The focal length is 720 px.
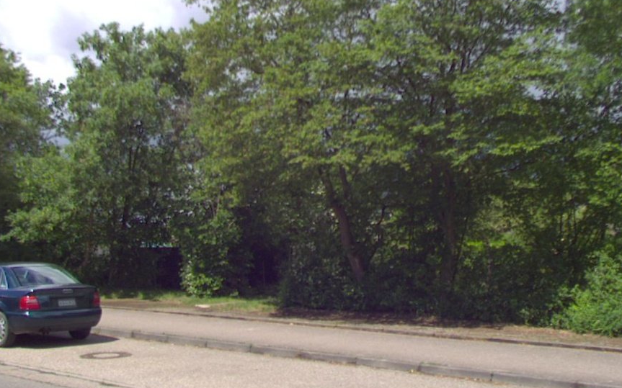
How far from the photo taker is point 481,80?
16.8m

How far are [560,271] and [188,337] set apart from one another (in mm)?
12979

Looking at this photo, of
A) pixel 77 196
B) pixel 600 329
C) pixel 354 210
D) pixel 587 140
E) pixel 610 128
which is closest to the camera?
pixel 600 329

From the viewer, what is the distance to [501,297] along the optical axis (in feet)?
63.4

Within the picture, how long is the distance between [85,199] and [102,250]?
7584 mm

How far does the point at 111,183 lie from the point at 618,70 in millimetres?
17180

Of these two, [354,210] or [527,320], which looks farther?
[354,210]

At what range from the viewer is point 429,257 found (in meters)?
20.5

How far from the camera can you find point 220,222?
26.1 metres

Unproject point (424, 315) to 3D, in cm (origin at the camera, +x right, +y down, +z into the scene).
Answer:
(316, 333, 2026)

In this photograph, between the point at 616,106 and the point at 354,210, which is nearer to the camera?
the point at 616,106

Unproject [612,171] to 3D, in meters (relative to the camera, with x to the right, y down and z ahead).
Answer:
(6.93, -0.47, 17.18)

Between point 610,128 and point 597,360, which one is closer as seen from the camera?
point 597,360

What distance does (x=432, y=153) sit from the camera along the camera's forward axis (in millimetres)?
18199

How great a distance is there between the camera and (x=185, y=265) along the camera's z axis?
33.3 m

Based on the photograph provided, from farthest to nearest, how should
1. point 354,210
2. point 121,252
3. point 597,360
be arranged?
point 121,252 > point 354,210 > point 597,360

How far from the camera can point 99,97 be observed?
89.2ft

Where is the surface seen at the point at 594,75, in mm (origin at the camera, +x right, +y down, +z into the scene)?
(6518, -2643, 17294)

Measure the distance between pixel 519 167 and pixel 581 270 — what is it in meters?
4.28

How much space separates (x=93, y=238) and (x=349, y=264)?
38.8 ft

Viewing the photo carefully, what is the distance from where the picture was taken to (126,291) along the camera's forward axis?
30.0m

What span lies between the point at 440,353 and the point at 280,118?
11.9 m

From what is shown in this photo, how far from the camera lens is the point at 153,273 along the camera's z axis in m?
30.8
